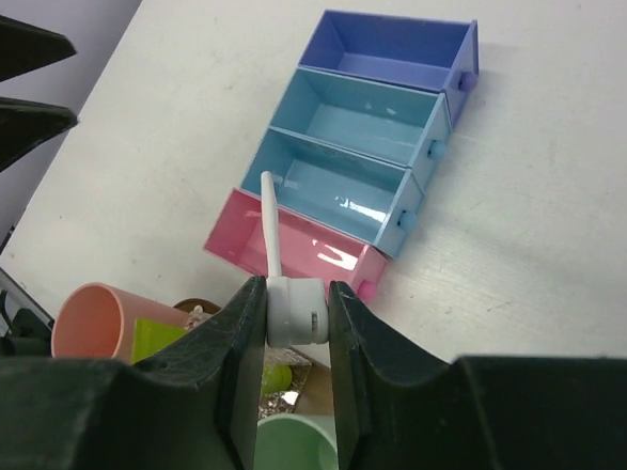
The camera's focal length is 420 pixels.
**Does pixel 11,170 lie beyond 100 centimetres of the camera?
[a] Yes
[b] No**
b

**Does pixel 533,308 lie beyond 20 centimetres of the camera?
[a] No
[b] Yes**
b

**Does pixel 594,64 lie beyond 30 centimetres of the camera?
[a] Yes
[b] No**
a

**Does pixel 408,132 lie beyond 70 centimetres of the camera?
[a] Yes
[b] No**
b

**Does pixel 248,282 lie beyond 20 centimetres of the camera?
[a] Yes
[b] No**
b

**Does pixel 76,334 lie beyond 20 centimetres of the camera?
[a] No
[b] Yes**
b

